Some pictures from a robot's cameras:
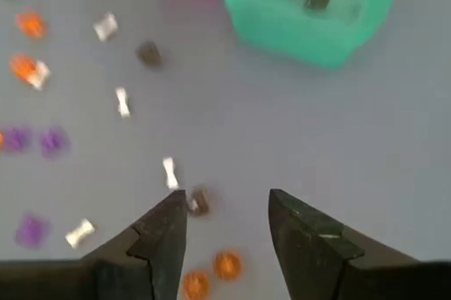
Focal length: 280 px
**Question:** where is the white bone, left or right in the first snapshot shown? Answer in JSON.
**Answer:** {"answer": "left"}

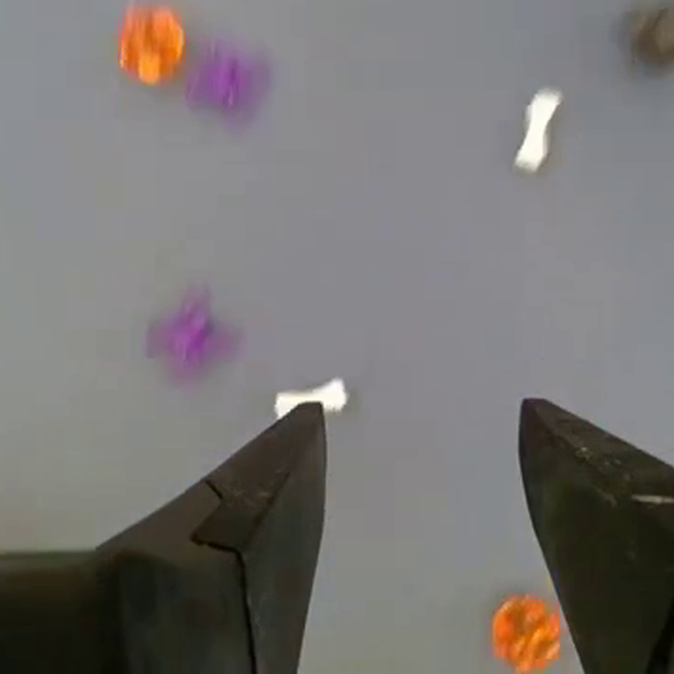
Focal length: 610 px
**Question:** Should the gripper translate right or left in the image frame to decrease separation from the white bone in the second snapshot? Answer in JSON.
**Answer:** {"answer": "right"}

